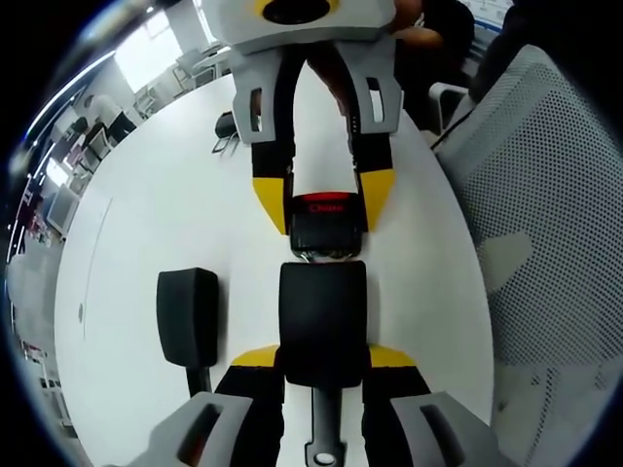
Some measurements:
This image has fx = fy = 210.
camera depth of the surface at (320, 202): 13.3 cm.
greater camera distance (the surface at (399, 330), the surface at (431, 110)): The surface at (431, 110).
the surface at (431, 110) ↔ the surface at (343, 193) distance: 68.4 cm.
